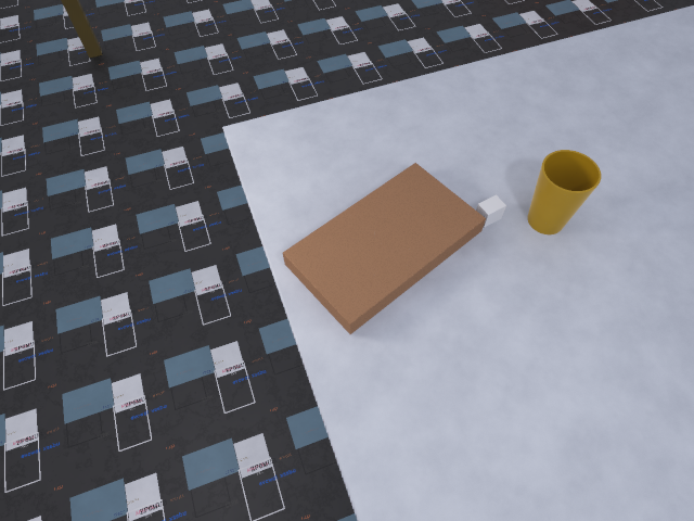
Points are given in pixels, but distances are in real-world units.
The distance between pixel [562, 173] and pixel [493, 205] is 104 mm.
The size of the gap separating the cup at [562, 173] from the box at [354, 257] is 71 mm.
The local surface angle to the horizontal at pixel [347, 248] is 0°.
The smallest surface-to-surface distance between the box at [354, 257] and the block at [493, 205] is 8 mm.
